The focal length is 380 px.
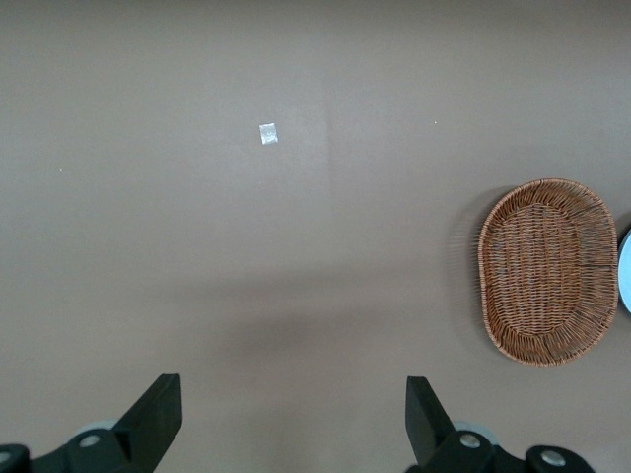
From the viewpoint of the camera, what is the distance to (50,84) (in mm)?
564

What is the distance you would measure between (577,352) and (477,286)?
0.183 metres

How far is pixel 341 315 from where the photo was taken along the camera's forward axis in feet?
2.046

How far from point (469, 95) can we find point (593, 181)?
0.253 meters

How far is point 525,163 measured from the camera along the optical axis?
0.611 m

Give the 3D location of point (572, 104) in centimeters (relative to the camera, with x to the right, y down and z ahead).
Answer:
(40.5, -21.8, 60.6)

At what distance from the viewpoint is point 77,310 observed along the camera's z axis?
1.972 ft

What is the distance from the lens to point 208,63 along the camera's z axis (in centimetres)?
57.0

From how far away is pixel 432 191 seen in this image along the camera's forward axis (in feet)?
1.996

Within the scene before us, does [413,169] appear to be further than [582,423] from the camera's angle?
No

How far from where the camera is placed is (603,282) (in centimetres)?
60.7

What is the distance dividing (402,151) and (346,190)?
0.108 m

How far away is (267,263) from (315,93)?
274 mm

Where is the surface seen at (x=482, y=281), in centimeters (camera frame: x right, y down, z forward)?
(25.6, 6.2, 59.3)

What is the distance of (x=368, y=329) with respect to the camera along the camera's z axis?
628 millimetres

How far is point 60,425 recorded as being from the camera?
621mm

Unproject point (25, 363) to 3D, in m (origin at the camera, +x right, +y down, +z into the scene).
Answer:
(-0.468, 0.194, 0.607)

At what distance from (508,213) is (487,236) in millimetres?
52

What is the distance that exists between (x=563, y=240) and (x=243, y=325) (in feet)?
1.781

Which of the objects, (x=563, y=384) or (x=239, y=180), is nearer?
(x=239, y=180)
